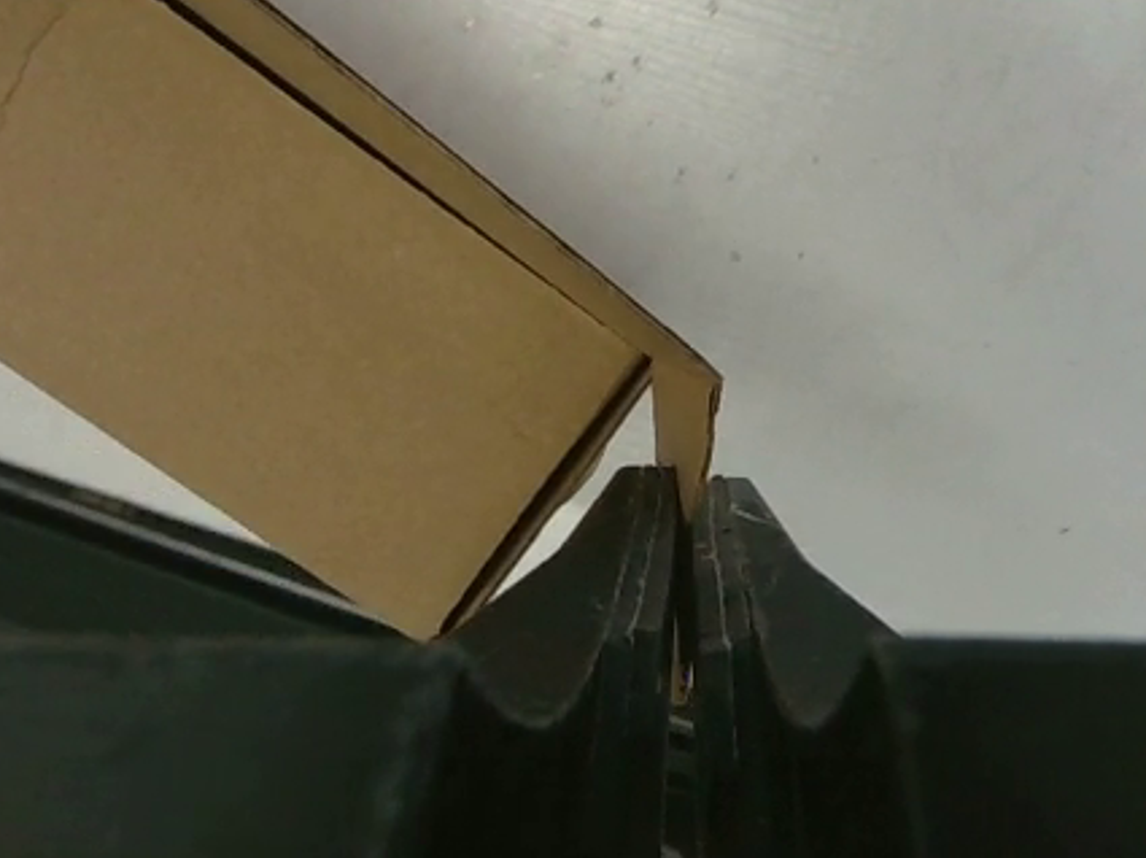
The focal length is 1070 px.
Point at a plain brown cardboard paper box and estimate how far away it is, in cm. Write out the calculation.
Position in the image: (101, 160)
Edges: (24, 375), (300, 33)
Span in the image = √((300 - 24)² + (375 - 33)²) = 439 px
Physical span ≈ 6.8 cm
Depth = focal length × physical span / span in the image = 1070 × 6.8 / 439 = 16.6 cm
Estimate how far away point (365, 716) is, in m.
0.031
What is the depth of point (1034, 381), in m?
0.349
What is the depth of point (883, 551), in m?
0.359
